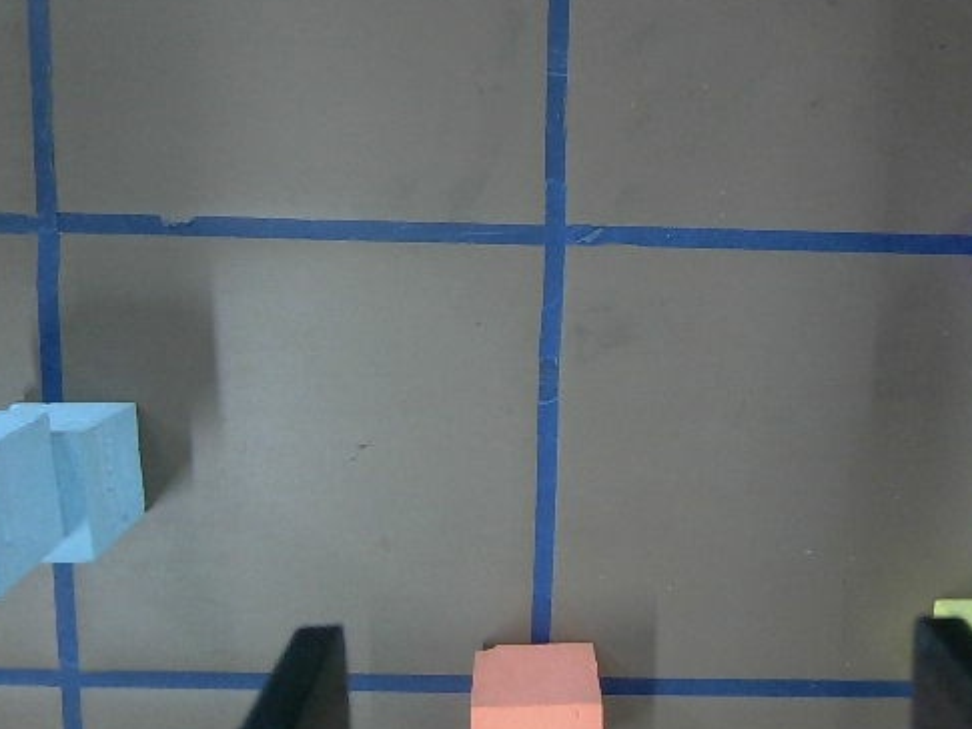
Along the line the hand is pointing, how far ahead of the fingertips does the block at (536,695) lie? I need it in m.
0.266 m
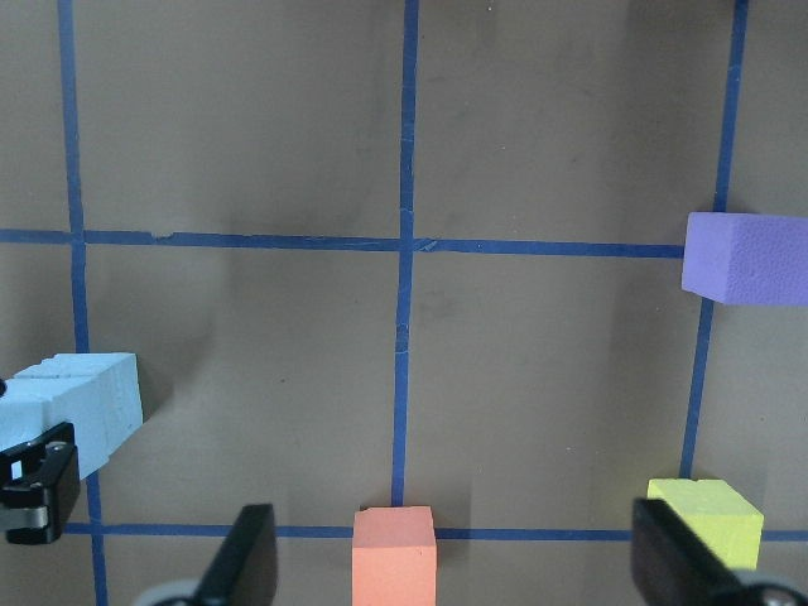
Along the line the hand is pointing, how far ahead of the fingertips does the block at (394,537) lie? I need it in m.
0.265 m
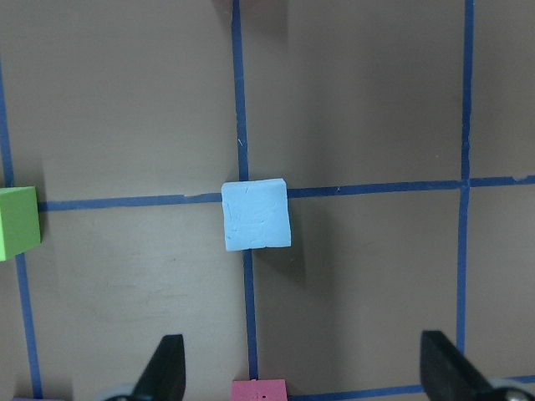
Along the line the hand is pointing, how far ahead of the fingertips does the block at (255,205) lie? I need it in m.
0.198 m
